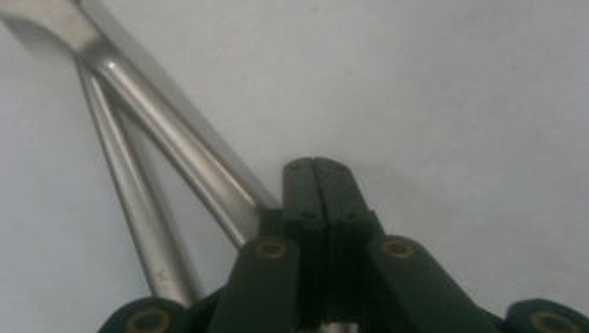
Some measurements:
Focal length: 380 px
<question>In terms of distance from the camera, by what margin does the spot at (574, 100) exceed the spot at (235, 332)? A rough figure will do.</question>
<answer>62mm</answer>
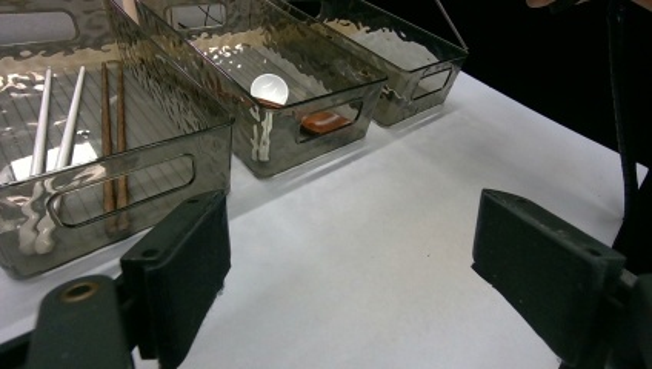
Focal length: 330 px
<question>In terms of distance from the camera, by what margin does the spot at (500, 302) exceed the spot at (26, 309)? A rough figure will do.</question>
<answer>73mm</answer>
